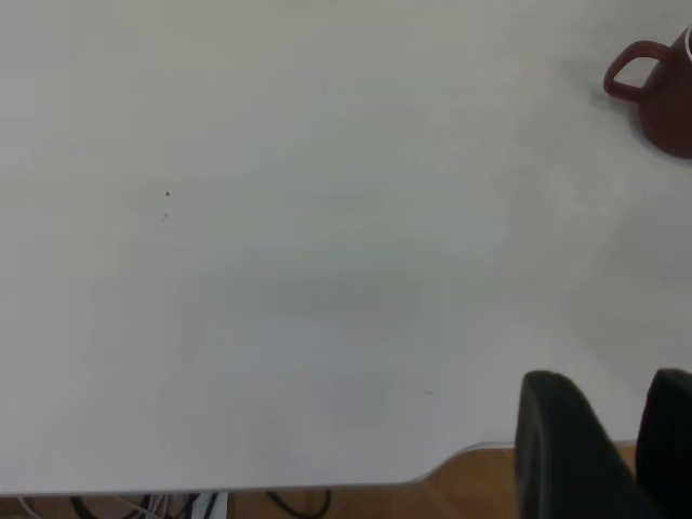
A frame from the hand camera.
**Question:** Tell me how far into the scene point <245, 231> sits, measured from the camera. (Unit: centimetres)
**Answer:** 54.5

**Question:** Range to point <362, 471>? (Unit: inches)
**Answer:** 18.1

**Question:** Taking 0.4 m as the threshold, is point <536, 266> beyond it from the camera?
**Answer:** yes

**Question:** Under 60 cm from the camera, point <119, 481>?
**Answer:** yes

